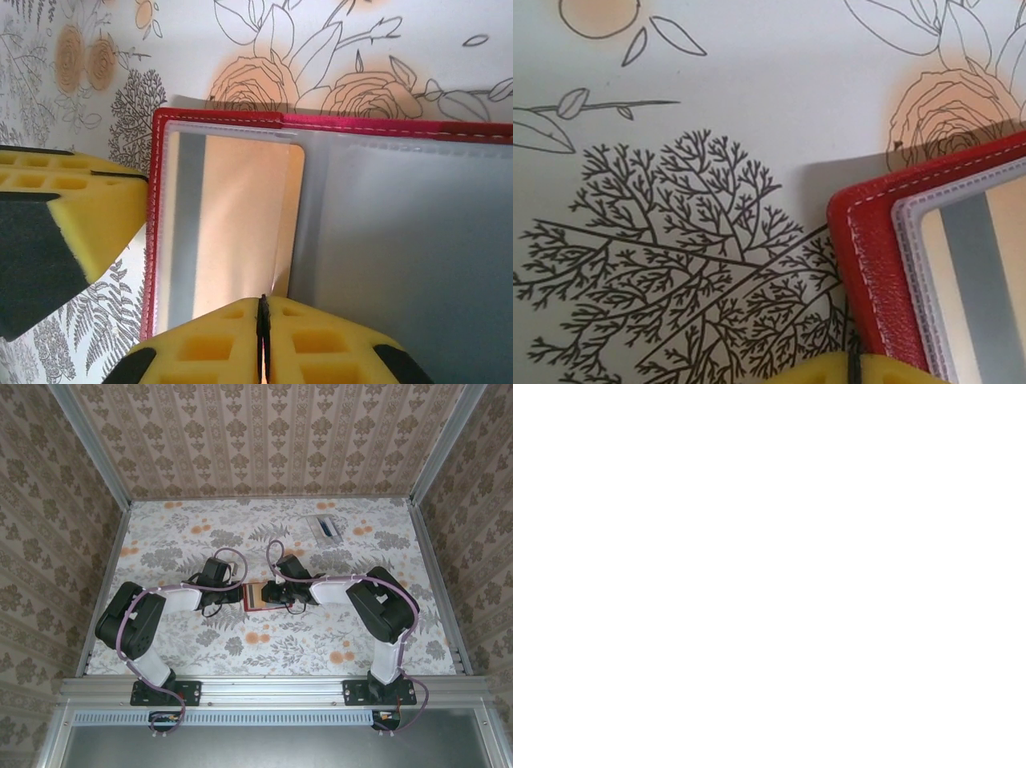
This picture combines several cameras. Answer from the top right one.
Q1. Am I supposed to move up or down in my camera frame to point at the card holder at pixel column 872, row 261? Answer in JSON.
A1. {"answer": "up"}

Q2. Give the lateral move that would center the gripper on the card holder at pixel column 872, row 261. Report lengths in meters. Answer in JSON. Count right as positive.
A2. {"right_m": 0.003}

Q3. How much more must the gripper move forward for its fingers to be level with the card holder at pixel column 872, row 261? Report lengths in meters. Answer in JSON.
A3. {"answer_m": 0.008}

